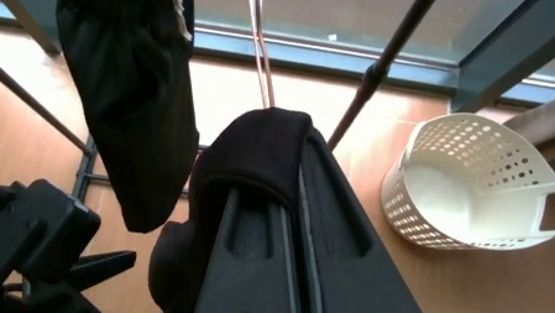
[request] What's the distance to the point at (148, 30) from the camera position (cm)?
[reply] 42.4 centimeters
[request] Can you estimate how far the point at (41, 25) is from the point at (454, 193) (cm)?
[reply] 140.0 centimeters
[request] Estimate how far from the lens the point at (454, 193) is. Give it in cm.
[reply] 137.0 centimeters
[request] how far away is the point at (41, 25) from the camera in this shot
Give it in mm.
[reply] 1119 millimeters
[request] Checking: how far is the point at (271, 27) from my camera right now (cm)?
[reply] 139.7 centimeters
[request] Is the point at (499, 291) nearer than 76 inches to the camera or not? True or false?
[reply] true
